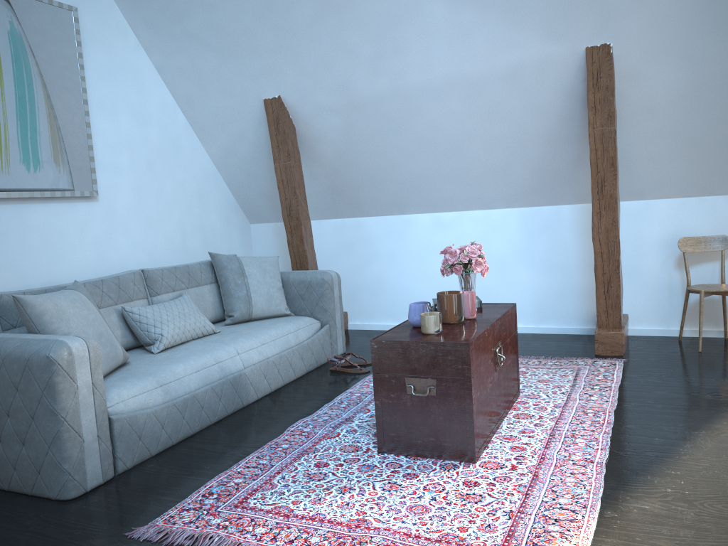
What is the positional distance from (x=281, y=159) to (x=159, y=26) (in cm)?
122

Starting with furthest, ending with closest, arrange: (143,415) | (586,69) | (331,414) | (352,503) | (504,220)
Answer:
1. (504,220)
2. (586,69)
3. (331,414)
4. (143,415)
5. (352,503)

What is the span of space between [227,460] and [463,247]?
1476 mm

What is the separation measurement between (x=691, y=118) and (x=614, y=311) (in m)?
1.25

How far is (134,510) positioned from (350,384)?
1.63 meters

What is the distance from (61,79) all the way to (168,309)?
1620 millimetres

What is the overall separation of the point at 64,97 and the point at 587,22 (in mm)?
3141

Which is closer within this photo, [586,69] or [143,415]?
[143,415]

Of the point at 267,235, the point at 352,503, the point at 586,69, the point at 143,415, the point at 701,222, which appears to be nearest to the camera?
the point at 352,503

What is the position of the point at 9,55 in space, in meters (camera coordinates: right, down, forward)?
(-2.00, -1.23, 3.56)

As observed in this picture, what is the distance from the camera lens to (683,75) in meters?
3.62

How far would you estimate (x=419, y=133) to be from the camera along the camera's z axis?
444cm

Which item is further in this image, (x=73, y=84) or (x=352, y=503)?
(x=73, y=84)

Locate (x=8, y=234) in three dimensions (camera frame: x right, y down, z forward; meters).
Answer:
(-2.01, -0.22, 3.57)

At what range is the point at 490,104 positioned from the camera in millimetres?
4113

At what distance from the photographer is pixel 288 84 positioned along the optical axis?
4433mm

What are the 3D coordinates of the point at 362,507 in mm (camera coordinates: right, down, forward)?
(-6, 815, 2193)

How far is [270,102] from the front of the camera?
4.57 metres

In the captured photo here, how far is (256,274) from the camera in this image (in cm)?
420

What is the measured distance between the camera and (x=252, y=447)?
2833 millimetres

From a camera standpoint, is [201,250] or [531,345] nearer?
[531,345]

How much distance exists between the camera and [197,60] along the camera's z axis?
14.7ft

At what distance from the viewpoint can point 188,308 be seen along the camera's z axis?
12.1 ft
